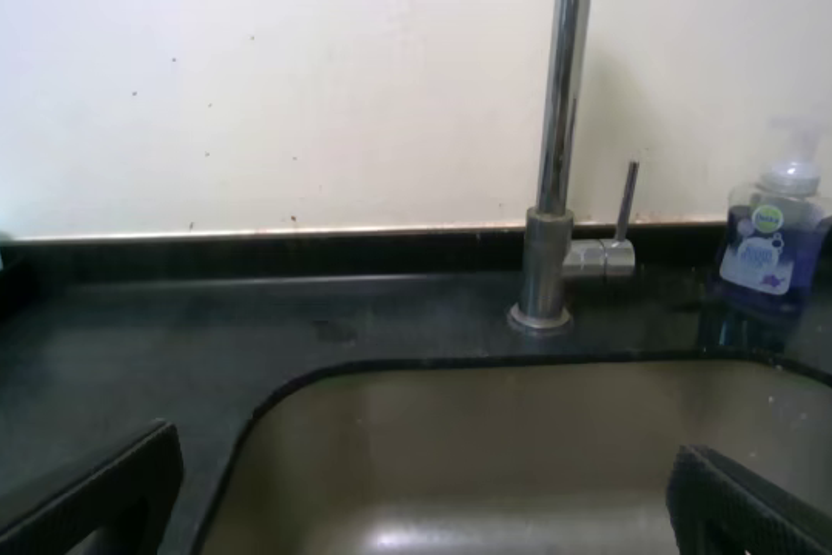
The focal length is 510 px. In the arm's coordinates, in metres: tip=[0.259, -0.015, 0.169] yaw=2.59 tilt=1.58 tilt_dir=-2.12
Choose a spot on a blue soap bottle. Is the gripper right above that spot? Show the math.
Blue soap bottle: pixel (774, 232)
Where the gripper would land: below the picture
Error right in the picture ≈ 0.274 m
Error up in the picture ≈ 0.314 m
Picture right, in the arm's axes = (cos(yaw), sin(yaw)) = (cos(2.59), sin(2.59)) = (-0.852, 0.524)
Picture up, in the arm's axes = (-sin(yaw), cos(yaw)) = (-0.524, -0.852)
Move = error right * picture right + error up * picture up = 0.274 * (-0.852, 0.524) + 0.314 * (-0.524, -0.852) = (-0.398, -0.124) m
Target = tip + move = (0.259, -0.015) + (-0.398, -0.124) = (-0.139, -0.139) m
Length of the move = sqrt((-0.398)^2 + (-0.124)^2) = 0.417 m
Lined up (within 0.02 m)? 0.417 >= 0.02, so no
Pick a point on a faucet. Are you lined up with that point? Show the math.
Faucet: pixel (553, 170)
Where the gripper would land: below the picture
Error right in the picture ≈ 0.087 m
Error up in the picture ≈ 0.290 m
Picture right, in the arm's axes = (cos(yaw), sin(yaw)) = (cos(2.59), sin(2.59)) = (-0.852, 0.524)
Picture up, in the arm's axes = (-sin(yaw), cos(yaw)) = (-0.524, -0.852)
Move = error right * picture right + error up * picture up = 0.087 * (-0.852, 0.524) + 0.290 * (-0.524, -0.852) = (-0.226, -0.201) m
Target = tip + move = (0.259, -0.015) + (-0.226, -0.201) = (0.033, -0.216) m
Length of the move = sqrt((-0.226)^2 + (-0.201)^2) = 0.302 m
Lined up (within 0.02 m)? 0.302 >= 0.02, so no
